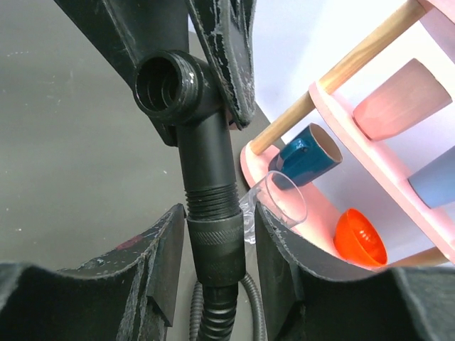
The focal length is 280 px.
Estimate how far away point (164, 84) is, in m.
0.09
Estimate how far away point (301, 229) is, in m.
0.48
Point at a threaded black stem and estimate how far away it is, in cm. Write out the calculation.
Location: (214, 204)
Edge pixels: (188, 207), (237, 199)
Apparent span = √((237 - 188)² + (207 - 199)²) = 50 px
True span ≈ 1.9 cm
Distance from the camera = focal length · true span / apparent span = 280 · 1.9 / 50 = 10.6 cm
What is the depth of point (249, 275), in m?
0.36
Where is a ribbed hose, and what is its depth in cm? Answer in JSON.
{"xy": [195, 300], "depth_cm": 30.2}
